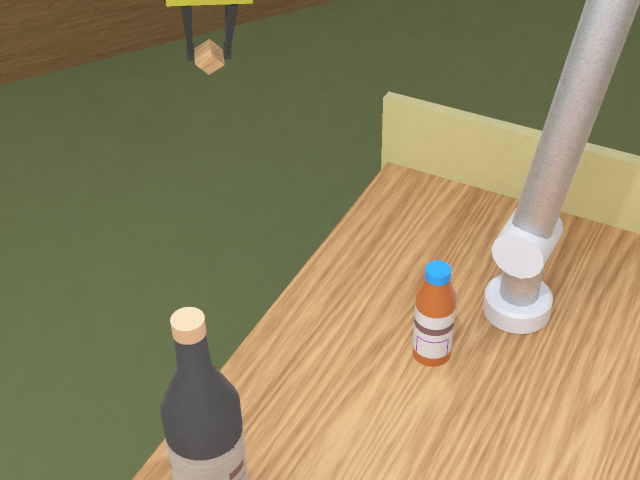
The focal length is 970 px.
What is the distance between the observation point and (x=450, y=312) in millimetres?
1146

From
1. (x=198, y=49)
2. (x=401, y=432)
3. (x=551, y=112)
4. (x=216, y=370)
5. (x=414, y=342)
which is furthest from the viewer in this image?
(x=198, y=49)

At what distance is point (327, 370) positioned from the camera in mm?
1198

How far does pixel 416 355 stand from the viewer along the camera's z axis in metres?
1.202

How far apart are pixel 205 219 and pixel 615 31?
6.033 feet

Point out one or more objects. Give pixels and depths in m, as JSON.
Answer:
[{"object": "cube", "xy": [209, 57], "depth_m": 1.261}]

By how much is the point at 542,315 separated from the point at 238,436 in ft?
1.561

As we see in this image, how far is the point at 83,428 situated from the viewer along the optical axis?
212.9cm

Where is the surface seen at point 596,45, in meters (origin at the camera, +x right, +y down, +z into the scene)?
(0.277, -0.195, 0.967)

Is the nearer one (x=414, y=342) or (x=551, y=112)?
(x=551, y=112)

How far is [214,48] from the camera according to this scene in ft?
4.171

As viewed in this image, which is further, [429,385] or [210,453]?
[429,385]

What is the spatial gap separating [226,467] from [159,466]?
187 millimetres

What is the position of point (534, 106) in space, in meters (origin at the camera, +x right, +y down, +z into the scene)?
(0.688, -0.428, 3.093)

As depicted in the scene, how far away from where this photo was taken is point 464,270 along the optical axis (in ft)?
4.377

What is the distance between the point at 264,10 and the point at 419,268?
2.422 metres

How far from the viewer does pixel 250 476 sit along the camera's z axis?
1079mm

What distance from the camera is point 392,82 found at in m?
3.221
